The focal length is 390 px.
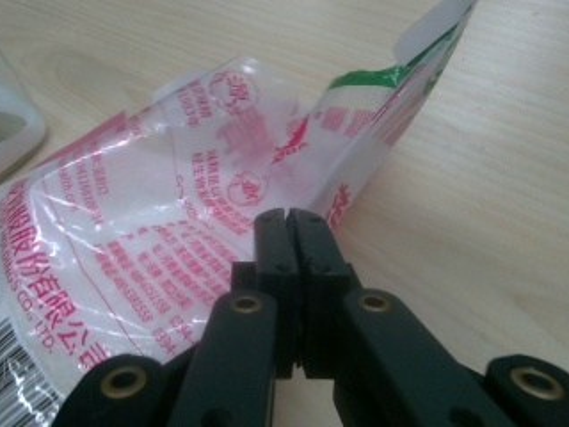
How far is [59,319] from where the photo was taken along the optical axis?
0.327ft

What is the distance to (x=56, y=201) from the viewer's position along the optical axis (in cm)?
13.9

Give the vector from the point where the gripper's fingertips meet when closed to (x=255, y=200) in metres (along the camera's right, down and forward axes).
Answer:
(-0.011, -0.012, 0.046)

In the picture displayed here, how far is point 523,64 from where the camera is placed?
0.790 ft

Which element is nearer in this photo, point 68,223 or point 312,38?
point 68,223

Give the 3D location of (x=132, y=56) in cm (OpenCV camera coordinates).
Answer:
(-10.7, -11.1, 26.2)

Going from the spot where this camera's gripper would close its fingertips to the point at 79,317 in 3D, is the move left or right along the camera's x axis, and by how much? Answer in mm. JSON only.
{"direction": "left", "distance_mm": 56}

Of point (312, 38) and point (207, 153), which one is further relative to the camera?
point (312, 38)

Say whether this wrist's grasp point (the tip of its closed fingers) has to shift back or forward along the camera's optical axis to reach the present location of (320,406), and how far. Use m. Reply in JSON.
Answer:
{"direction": "forward", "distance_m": 0.019}

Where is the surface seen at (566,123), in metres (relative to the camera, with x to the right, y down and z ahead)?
(0.143, -0.046, 0.210)

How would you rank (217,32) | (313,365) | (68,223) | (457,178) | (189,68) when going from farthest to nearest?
(217,32) → (189,68) → (457,178) → (68,223) → (313,365)

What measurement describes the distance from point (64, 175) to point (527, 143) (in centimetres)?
21.8

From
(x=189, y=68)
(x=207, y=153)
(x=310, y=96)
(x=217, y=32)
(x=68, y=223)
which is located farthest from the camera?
(x=217, y=32)

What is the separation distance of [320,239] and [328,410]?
0.246ft

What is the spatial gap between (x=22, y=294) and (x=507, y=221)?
0.18m

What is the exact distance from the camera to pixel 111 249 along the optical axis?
0.13 metres

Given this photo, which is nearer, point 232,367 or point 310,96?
point 232,367

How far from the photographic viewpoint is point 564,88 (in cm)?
22.7

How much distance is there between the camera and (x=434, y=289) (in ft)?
0.52

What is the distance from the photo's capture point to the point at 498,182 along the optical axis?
18.8 cm

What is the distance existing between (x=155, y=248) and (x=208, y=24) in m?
0.21

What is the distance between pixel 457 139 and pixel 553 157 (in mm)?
43

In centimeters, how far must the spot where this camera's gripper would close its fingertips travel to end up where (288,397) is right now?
6.1

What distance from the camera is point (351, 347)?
6.6 centimetres

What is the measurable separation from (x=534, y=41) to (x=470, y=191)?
0.453 ft

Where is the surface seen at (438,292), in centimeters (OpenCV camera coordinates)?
(5.9, 3.1, 15.6)

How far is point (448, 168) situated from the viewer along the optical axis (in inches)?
7.63
